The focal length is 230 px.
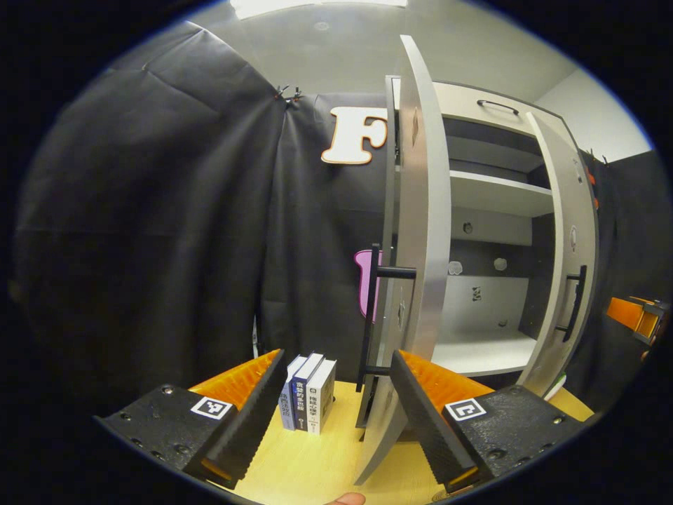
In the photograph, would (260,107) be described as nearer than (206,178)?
No

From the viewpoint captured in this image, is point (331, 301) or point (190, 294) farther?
point (331, 301)

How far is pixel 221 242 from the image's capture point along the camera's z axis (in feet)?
1.487

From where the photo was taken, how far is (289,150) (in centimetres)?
62.7

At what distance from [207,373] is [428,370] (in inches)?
20.73

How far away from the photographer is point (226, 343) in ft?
1.535

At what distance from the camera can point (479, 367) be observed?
34.4 centimetres

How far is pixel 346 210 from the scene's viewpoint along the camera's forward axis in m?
0.633

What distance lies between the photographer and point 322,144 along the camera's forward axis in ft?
2.079

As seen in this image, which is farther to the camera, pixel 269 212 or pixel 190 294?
pixel 269 212

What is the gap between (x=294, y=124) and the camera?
0.641 m

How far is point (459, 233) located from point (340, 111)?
596 millimetres

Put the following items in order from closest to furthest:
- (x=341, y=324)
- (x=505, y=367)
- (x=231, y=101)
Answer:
1. (x=505, y=367)
2. (x=231, y=101)
3. (x=341, y=324)

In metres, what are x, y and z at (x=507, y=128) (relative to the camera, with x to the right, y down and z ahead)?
(0.384, -0.325, 0.317)

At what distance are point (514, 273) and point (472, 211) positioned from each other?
263mm

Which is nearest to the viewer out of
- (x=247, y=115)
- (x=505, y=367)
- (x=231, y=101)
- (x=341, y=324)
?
(x=505, y=367)

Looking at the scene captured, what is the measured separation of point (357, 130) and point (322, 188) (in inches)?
9.87

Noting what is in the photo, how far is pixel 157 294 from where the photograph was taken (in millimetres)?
308

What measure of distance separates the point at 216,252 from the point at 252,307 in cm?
21.2

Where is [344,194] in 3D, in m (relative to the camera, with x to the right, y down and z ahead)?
(0.023, -0.192, 0.633)

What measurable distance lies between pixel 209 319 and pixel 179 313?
0.284 feet

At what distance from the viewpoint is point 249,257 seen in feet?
1.781

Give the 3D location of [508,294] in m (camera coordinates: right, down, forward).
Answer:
(0.539, 0.146, 0.540)
